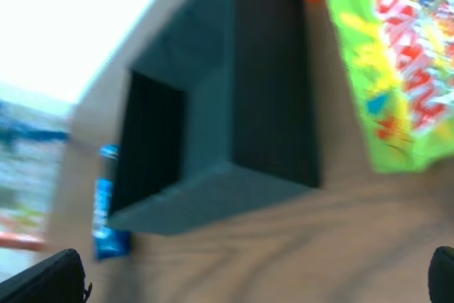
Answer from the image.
### Measure how far the blue Oreo pack at pixel column 112, row 240 is from the gripper's fingertips. Measure in cm. Just the number.
40.1

